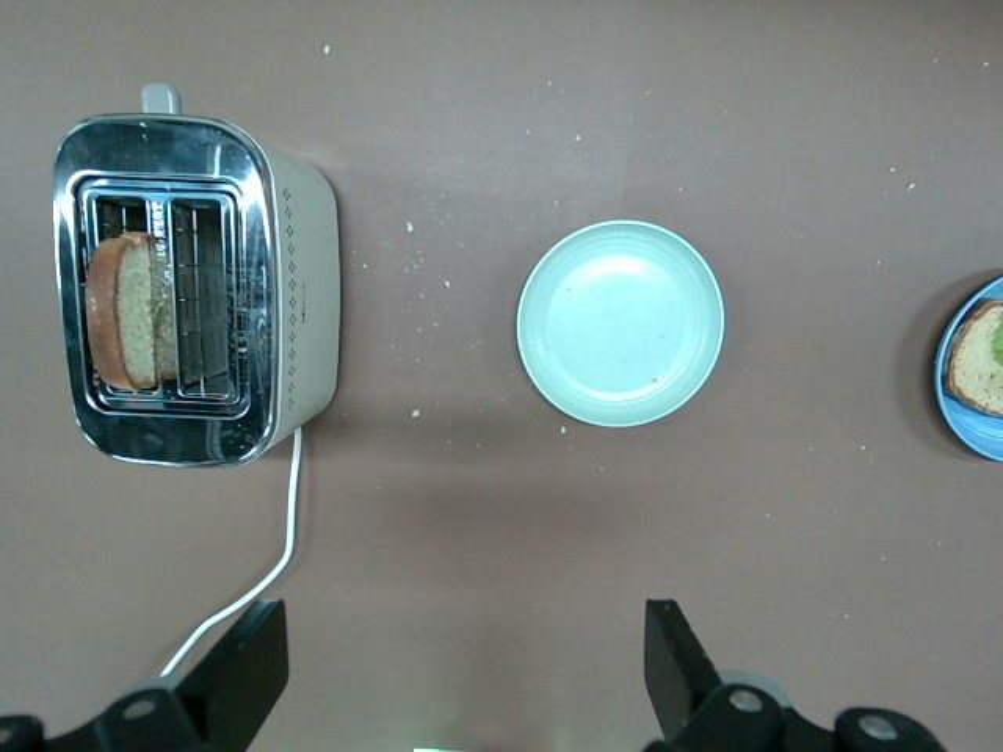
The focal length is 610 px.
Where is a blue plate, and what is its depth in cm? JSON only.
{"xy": [621, 309], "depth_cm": 59.8}
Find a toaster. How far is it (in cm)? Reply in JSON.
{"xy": [238, 218], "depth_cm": 41.4}
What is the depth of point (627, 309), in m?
0.597
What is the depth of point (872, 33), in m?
0.557
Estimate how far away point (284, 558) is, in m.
0.645
